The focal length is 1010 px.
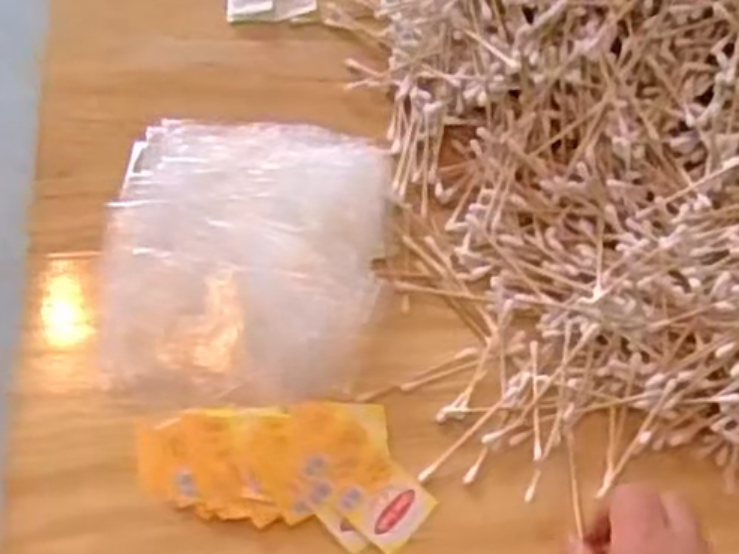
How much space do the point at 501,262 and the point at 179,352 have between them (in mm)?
184

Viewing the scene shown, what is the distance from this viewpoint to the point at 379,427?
0.52 metres

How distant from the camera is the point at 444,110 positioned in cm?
61.6

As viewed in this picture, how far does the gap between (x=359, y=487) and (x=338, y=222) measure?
0.15m

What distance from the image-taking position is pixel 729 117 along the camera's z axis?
0.57 m

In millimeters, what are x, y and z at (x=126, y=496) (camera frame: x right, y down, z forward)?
(-121, 109, 494)

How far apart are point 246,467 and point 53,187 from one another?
8.79 inches

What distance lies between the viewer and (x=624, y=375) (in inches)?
20.75

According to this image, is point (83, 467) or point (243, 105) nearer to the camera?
point (83, 467)

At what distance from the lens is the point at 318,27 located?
668mm

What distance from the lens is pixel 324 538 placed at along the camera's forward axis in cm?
49.1

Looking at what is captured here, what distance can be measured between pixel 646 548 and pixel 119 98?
1.369 feet

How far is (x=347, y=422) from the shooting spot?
0.51 meters

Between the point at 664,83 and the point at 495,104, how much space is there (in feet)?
0.32

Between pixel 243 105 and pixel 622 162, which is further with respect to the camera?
pixel 243 105

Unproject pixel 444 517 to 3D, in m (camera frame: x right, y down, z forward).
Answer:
(0.038, 0.122, 0.503)

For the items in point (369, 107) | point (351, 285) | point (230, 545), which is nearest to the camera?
point (230, 545)

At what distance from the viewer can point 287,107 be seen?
25.27 inches

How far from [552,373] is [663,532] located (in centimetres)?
12.5

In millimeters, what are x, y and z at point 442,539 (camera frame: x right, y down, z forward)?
(37, 132, 496)

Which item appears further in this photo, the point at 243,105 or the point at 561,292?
the point at 243,105

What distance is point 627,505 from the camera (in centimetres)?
45.9

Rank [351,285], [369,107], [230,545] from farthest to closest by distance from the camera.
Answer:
[369,107] → [351,285] → [230,545]
